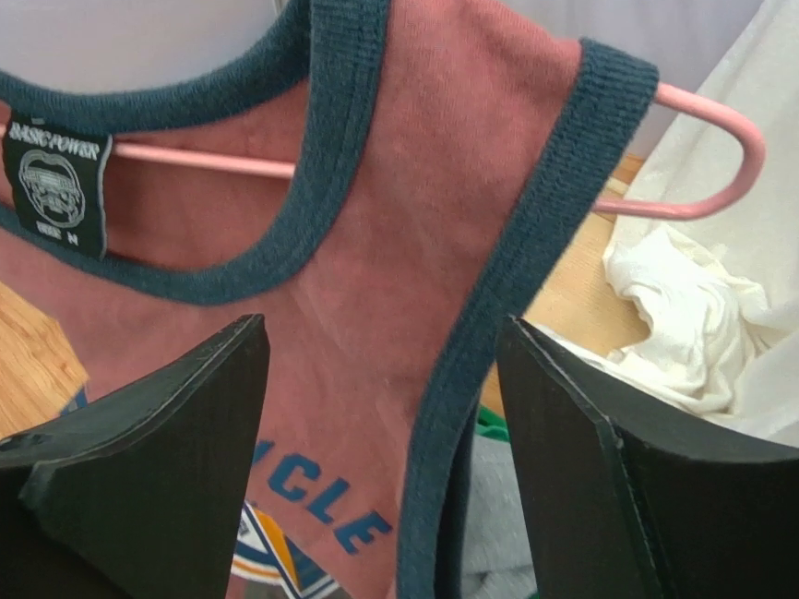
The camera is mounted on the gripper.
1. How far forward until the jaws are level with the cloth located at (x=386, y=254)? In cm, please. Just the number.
2.7
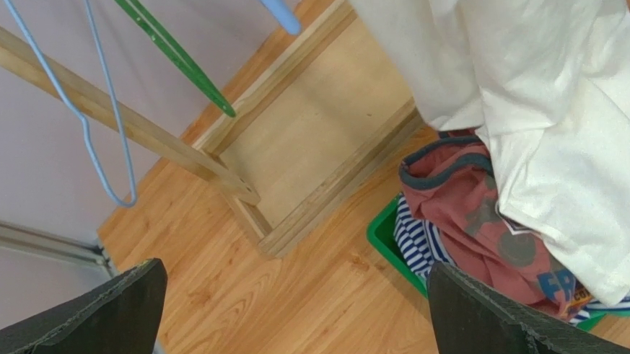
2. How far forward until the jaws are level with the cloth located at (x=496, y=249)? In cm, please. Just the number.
15.5
